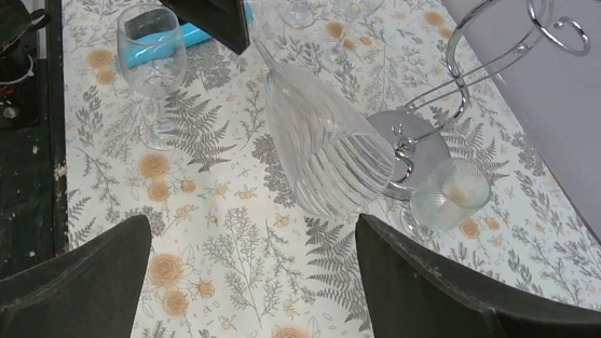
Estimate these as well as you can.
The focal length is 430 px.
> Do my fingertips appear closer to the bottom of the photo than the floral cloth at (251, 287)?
no
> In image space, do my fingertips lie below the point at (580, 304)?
no
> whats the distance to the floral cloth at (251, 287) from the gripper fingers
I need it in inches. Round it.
15
